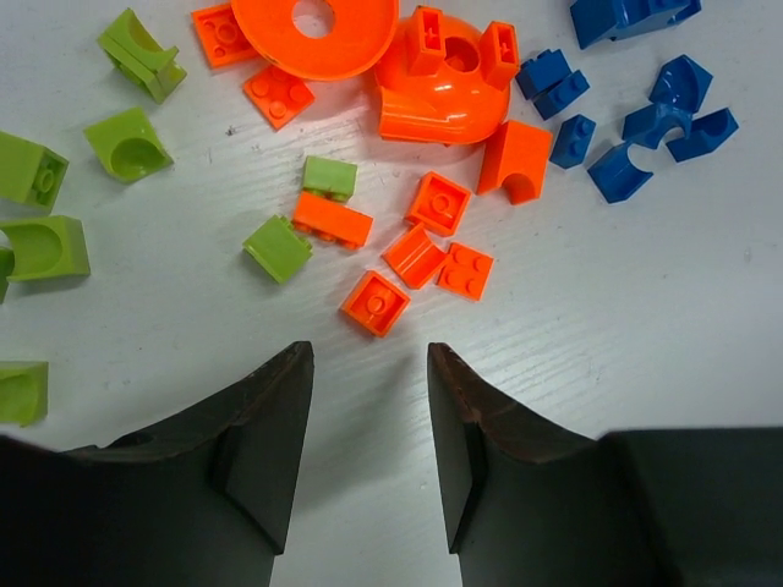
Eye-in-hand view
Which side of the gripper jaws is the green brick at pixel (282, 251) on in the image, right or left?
left
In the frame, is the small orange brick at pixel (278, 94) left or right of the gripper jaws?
left
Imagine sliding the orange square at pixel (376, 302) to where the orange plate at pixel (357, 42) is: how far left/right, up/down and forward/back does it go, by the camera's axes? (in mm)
left by 5 millimetres; up by 78 millimetres; back by 11 millimetres
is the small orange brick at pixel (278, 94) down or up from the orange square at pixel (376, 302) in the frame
up
